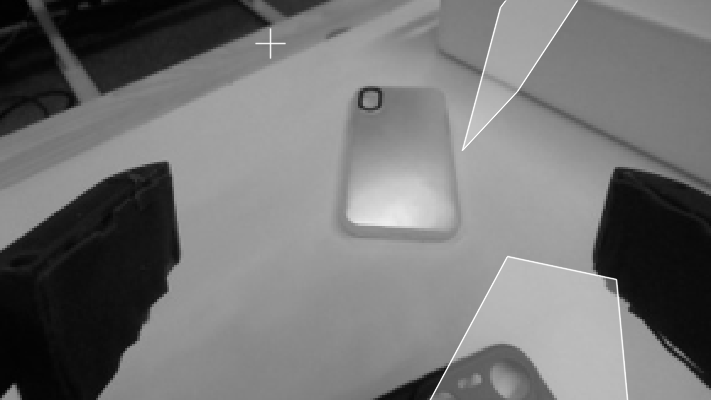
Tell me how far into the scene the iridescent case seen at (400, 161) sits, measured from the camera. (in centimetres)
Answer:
29.8
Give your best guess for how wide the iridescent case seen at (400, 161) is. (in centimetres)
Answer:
7.7
